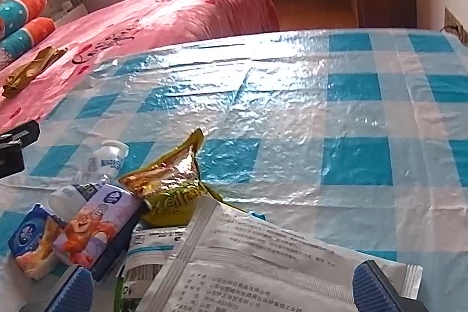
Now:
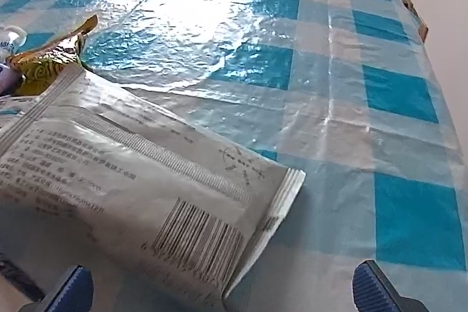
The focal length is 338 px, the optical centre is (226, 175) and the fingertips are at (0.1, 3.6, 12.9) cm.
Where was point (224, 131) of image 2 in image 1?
[349, 239]
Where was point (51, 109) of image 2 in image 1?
[202, 250]
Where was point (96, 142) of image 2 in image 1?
[259, 283]
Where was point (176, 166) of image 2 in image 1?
[327, 292]
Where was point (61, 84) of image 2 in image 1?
[201, 221]
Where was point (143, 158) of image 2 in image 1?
[301, 292]
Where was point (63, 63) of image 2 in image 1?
[190, 192]
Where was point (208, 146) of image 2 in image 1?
[348, 267]
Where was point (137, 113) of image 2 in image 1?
[284, 247]
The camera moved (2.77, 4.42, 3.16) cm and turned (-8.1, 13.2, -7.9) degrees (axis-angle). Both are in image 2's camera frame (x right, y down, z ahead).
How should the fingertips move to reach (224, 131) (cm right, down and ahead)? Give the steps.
Match in image 1: (349, 239)
Lens distortion: too large to triangulate
Estimated depth ~ 19.8 cm
Right of the camera = (x - centre x) * depth / focal length = (224 - 226) * 19.8 / 338 = -0.1 cm
Down from the camera = (y - centre y) * depth / focal length = (131 - 175) * 19.8 / 338 = -2.6 cm
Offset = (right, down, depth) - fingertips = (-0.1, -2.6, 19.8) - (0.1, 3.6, 12.9) = (-0.2, -6.2, 6.9) cm
If I closed now, would that point be between the fingertips? no
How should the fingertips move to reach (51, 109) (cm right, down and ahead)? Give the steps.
Match in image 1: (202, 250)
Lens distortion: too large to triangulate
Estimated depth ~ 15.1 cm
Right of the camera ~ -8.8 cm
Down from the camera ~ -3.3 cm
Offset = (right, down, depth) - fingertips = (-8.8, -3.3, 15.1) - (0.1, 3.6, 12.9) = (-8.9, -6.9, 2.2) cm
If I closed now, would that point be between the fingertips? no
